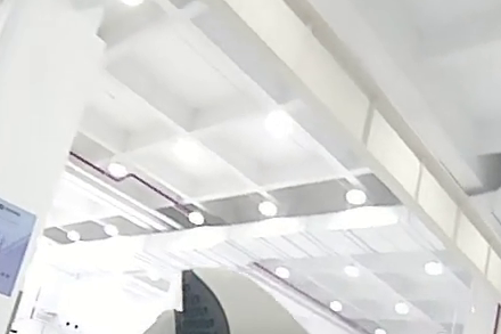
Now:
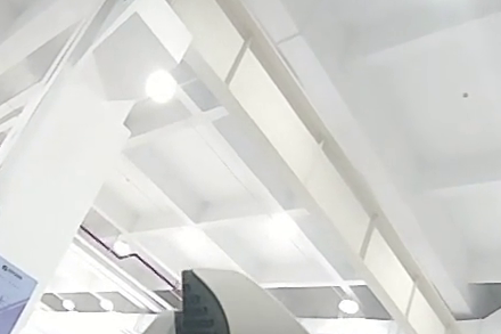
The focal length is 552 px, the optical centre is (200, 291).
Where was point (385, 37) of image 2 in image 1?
out of view
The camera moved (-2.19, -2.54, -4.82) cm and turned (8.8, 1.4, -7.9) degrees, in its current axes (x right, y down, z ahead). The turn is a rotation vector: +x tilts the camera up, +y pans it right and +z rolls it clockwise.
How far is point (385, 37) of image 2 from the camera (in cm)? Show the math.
In image 1: out of view, so can't triangulate
Depth ≈ 319.2 cm
